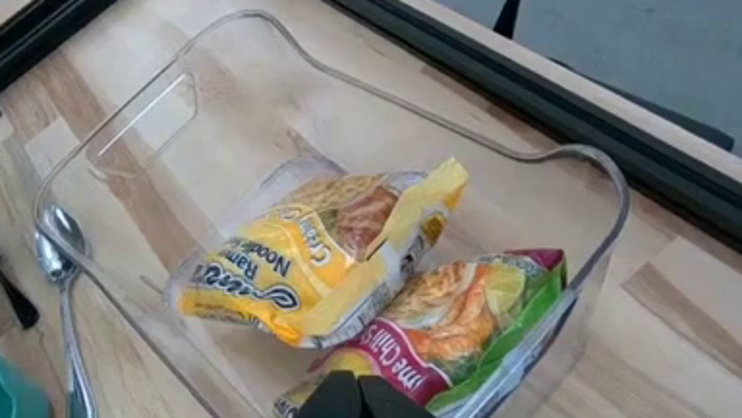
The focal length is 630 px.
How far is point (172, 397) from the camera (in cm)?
37.1
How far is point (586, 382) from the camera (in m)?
0.290
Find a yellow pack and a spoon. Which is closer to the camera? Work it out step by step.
Yellow pack: pixel (310, 269), depth ≈ 27.4 cm
Spoon: pixel (57, 264), depth ≈ 44.8 cm
Compare the depths: 27.4 < 44.8
Answer: yellow pack
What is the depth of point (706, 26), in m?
1.387
